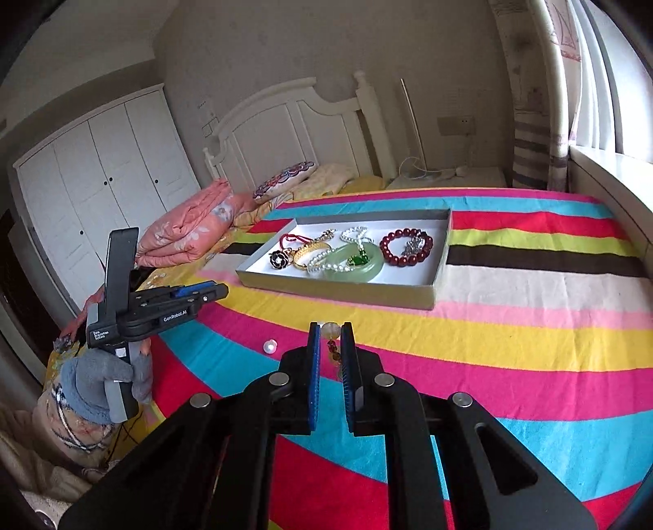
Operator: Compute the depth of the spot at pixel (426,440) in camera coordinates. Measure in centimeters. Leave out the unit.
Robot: 5
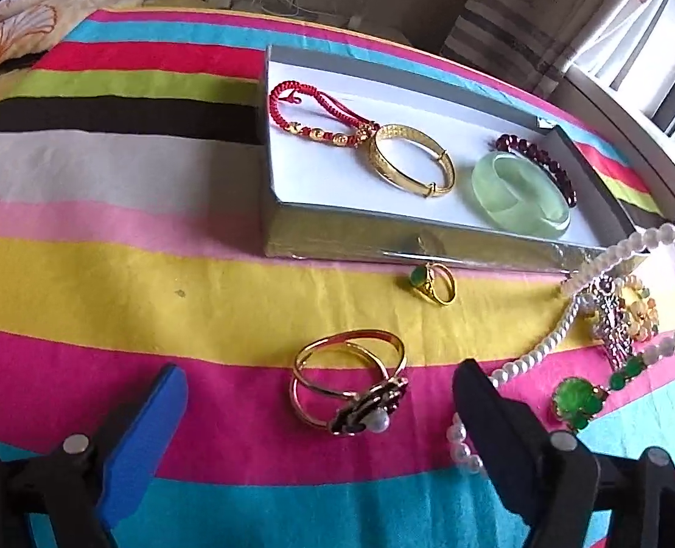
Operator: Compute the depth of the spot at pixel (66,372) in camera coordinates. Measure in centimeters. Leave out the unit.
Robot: 10
